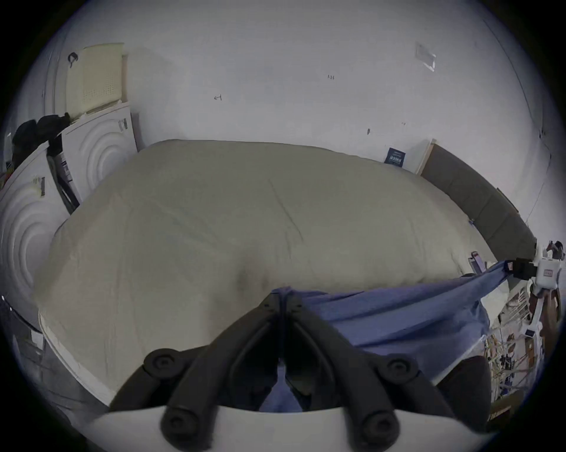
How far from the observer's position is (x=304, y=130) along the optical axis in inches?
36.33

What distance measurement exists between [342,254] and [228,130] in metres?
0.98

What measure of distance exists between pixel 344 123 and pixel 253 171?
2.449 feet

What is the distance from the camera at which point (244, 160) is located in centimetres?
64.2

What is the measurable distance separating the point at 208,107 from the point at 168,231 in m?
0.89

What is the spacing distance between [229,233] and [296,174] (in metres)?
0.36

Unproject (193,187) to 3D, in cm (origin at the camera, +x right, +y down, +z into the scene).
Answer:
(-27.2, -12.1, 45.1)

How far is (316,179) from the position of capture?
1.922ft

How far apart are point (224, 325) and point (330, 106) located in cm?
112.6

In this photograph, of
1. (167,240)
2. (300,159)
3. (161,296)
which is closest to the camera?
(161,296)

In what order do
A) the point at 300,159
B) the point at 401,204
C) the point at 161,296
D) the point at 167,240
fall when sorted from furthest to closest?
the point at 300,159 → the point at 401,204 → the point at 167,240 → the point at 161,296

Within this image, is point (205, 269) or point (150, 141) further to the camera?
point (150, 141)

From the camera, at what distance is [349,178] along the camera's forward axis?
0.66m

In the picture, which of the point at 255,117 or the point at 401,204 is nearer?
the point at 401,204

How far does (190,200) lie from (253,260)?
256 mm

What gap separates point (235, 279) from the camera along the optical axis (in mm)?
269

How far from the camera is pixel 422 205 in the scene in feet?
1.99

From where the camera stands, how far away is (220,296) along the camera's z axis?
24.2cm

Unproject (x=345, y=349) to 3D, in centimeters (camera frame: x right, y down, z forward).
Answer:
(2.6, 5.2, 5.5)

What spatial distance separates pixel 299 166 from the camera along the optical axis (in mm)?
661

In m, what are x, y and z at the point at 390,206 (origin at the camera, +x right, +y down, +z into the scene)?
(0.395, -0.077, 0.537)

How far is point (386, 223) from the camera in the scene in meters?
0.45
